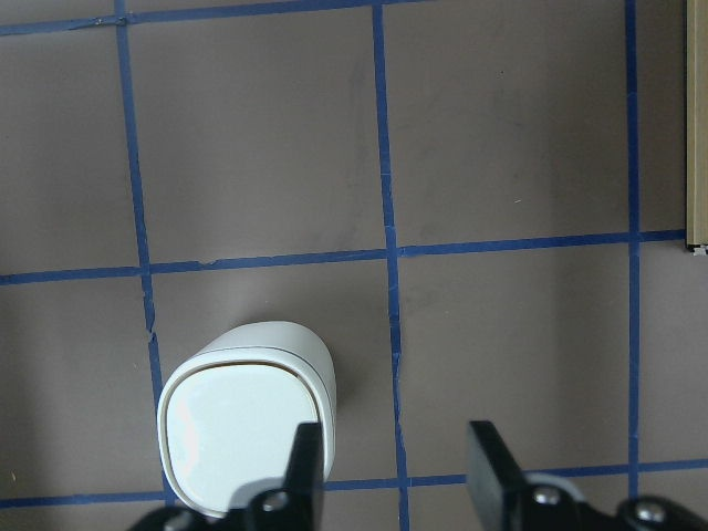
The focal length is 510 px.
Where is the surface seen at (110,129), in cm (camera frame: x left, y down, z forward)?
(23.7, -12.5, 48.3)

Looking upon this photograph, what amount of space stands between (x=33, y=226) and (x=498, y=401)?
19.23 inches

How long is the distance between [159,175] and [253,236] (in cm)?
10.6

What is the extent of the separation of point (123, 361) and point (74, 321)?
62 mm

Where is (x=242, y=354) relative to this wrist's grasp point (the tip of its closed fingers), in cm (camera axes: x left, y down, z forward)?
(9.7, 0.7, 21.3)

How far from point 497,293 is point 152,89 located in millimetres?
382

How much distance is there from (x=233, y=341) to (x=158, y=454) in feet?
0.671

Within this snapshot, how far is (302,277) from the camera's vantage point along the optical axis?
50.0 centimetres

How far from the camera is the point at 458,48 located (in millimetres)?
471

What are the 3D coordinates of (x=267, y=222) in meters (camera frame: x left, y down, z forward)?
(0.090, -0.038, 0.494)

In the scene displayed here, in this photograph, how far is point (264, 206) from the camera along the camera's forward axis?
49.2cm

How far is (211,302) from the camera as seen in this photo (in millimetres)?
504

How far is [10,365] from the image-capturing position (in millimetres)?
515

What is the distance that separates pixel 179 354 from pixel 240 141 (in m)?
0.220

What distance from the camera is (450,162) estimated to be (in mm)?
485

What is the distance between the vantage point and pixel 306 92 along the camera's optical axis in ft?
1.567

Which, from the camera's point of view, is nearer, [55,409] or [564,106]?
[564,106]

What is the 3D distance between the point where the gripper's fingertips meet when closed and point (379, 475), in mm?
397

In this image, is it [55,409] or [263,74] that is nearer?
[263,74]

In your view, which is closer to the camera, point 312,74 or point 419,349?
point 312,74

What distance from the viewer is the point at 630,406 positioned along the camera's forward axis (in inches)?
20.16

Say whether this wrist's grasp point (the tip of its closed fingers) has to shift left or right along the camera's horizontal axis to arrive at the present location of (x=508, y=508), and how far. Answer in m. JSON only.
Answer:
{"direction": "right", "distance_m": 0.023}

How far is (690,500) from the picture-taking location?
1.718ft

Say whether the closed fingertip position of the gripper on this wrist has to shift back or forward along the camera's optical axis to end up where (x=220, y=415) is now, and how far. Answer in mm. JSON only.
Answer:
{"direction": "forward", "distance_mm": 213}

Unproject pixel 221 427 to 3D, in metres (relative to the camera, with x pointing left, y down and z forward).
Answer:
(0.102, 0.121, 0.374)
